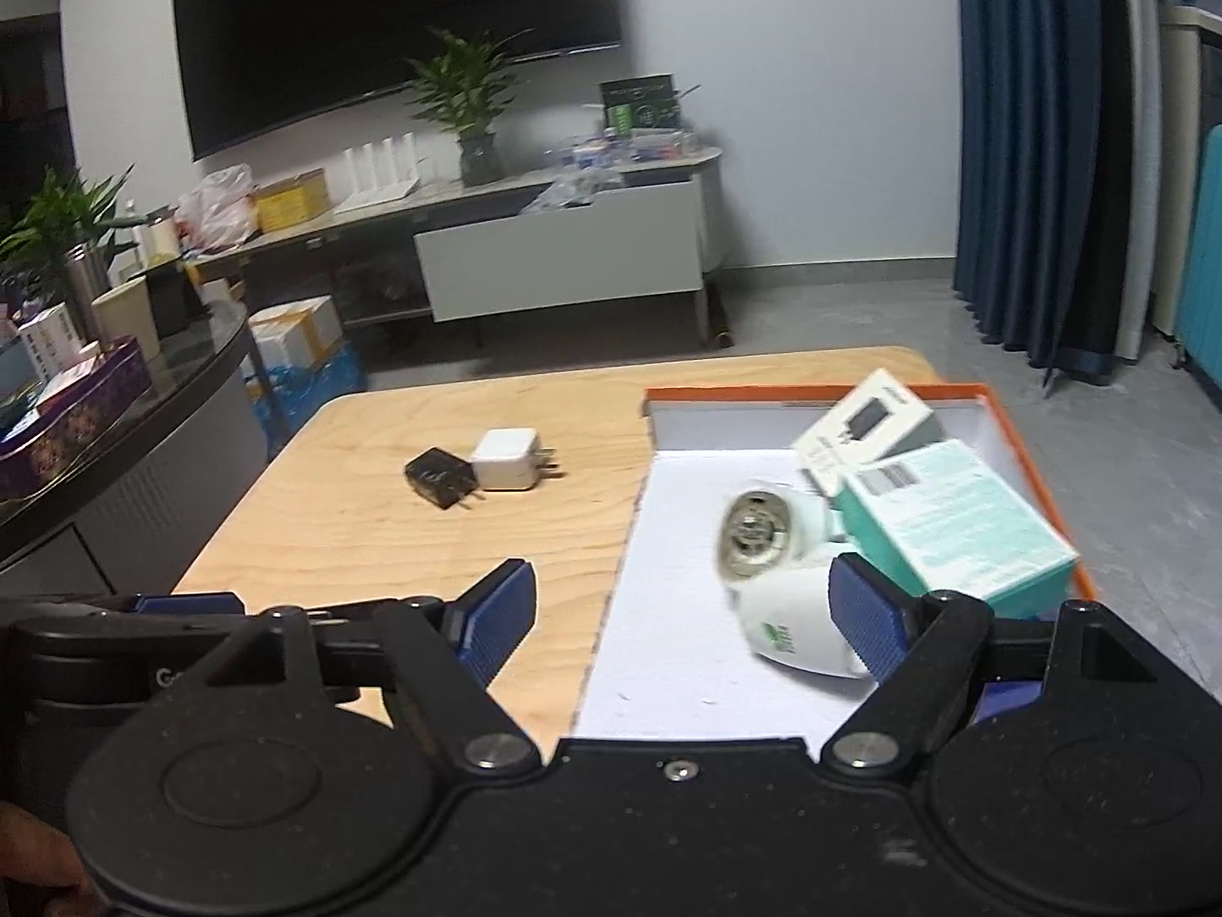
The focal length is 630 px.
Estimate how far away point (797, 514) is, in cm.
28.4
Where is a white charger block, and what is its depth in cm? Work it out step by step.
Position in the image: (505, 458)
Edge pixels: (470, 458), (542, 458)
Apparent span = 542 - 470 = 72 px
Real span ≈ 4.7 cm
Depth = focal length × real span / apparent span = 630 × 4.7 / 72 = 41.1 cm
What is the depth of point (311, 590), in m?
0.327
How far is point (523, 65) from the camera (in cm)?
142.0
